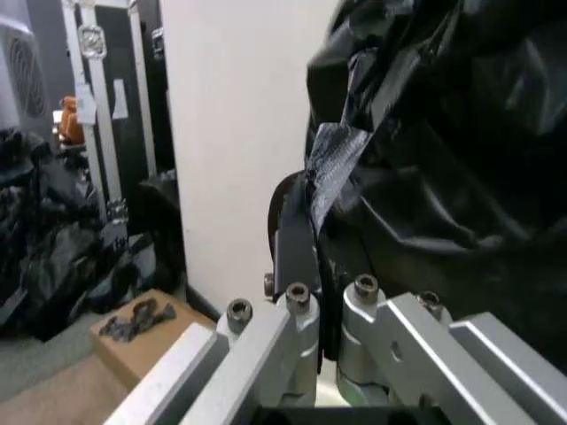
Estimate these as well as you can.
Tell me the distance between the camera and point (104, 106).

about 1048 millimetres

Tell me the distance between the camera and point (300, 227).

about 122 millimetres

Tell me the distance between the camera and point (205, 213).

about 738 millimetres

Tell me the distance between the camera and point (99, 235).

about 983 millimetres

